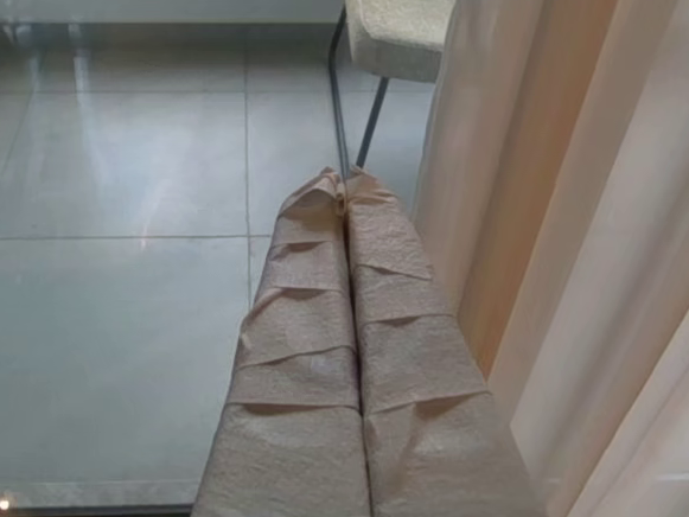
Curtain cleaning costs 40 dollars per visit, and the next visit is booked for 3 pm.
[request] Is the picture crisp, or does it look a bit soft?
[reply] It looks a bit soft, with fine detail smoothed away.
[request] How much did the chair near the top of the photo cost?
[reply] I can't tell the chair's price from a photo.
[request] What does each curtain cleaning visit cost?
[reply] Each curtain cleaning visit costs 40 dollars.
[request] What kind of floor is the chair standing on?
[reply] It is standing on a floor of large greyish tiles.
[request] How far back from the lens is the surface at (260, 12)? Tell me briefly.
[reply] I'd estimate 1.97 meters.
